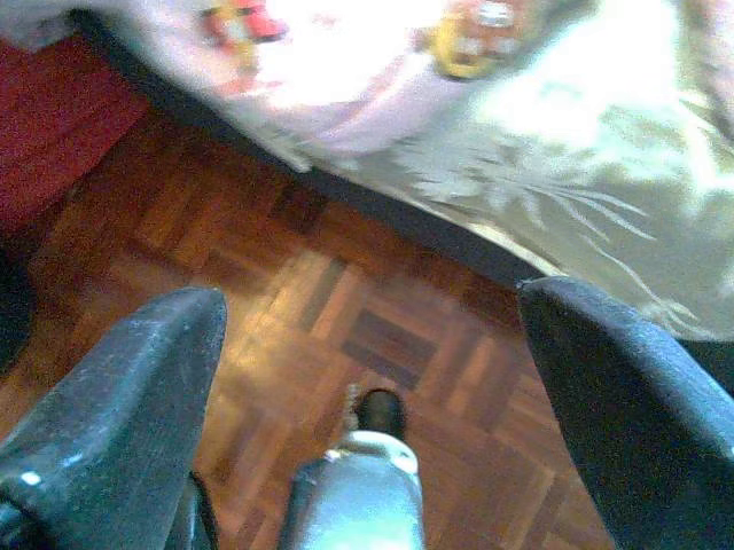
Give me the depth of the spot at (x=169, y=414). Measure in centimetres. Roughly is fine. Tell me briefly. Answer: In camera coordinates, the spot at (x=169, y=414) has a depth of 7 centimetres.
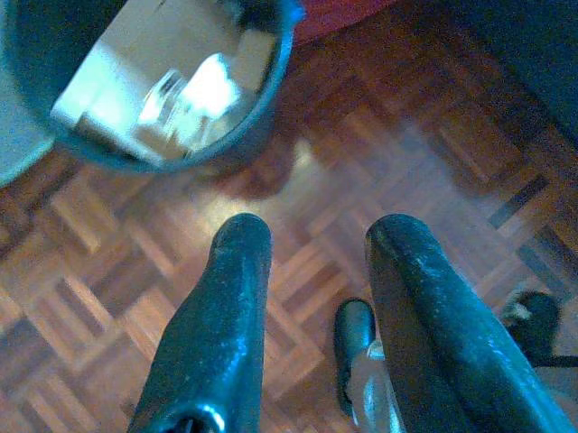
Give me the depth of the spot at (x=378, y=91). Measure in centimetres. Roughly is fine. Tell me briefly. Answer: In camera coordinates, the spot at (x=378, y=91) has a depth of 62 centimetres.
